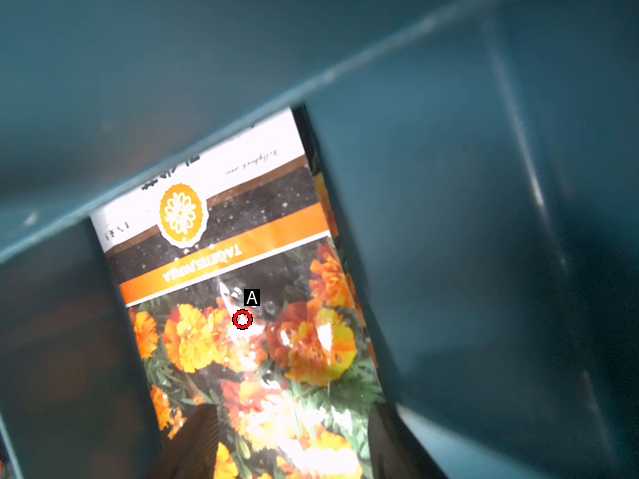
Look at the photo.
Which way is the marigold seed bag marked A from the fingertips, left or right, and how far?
left 0.8 in
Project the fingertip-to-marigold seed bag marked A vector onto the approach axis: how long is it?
1.3 in
